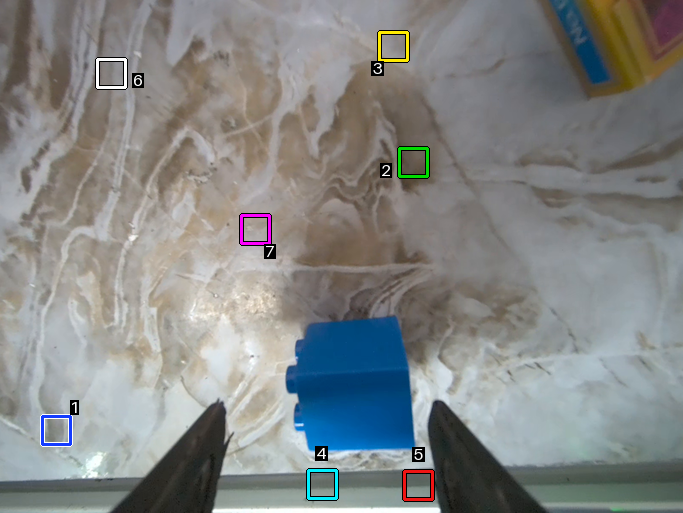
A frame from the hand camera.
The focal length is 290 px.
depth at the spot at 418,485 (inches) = 6.0
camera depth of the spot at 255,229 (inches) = 4.5
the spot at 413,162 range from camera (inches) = 4.1
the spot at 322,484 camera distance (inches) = 6.1
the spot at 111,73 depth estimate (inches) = 4.0
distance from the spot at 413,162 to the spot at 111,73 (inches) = 4.5
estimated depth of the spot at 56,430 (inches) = 6.1
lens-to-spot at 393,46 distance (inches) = 3.7
